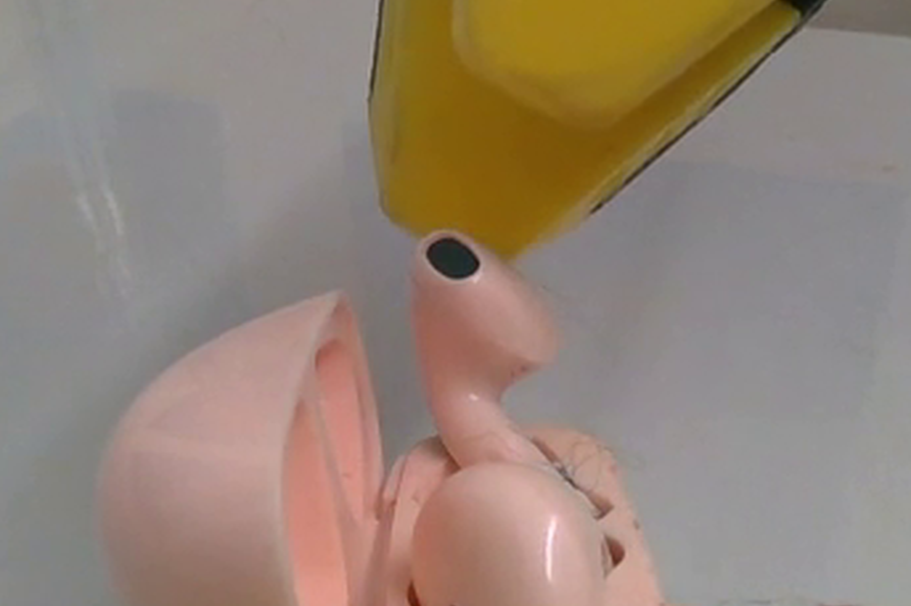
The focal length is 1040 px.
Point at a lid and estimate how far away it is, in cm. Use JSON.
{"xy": [242, 464], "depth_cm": 6.6}
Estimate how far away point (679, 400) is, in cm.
31.3
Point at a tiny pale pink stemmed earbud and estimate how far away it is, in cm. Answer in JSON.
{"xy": [507, 543], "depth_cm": 6.9}
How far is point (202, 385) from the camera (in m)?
0.073
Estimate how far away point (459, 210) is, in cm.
11.3
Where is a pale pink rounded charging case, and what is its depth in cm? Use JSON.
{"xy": [255, 522], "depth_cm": 6.4}
